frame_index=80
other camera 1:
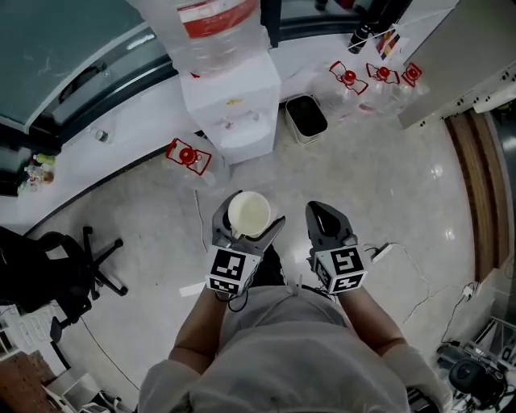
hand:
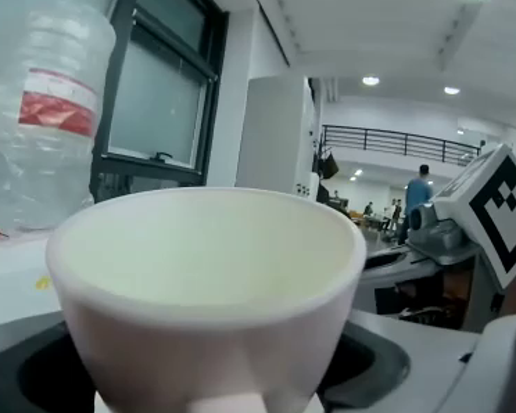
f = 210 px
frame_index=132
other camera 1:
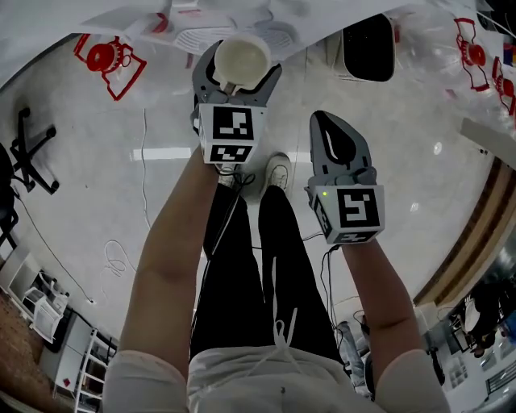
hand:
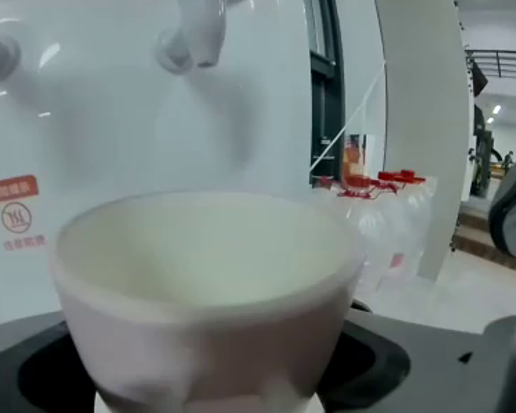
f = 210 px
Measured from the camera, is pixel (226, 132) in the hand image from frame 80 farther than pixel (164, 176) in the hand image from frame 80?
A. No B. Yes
B
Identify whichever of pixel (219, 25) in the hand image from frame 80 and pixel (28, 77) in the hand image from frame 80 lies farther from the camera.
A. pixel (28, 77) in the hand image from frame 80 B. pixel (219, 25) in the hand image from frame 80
B
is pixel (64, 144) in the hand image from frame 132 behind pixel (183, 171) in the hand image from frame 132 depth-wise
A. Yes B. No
B
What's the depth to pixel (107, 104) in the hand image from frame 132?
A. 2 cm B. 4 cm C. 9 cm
C
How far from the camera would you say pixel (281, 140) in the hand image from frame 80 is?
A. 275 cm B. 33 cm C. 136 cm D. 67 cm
C
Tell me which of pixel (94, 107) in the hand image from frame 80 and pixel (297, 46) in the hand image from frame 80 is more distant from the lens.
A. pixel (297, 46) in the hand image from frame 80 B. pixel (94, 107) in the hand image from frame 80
A
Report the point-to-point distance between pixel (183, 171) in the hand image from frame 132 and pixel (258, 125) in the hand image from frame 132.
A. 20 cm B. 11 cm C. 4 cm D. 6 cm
D
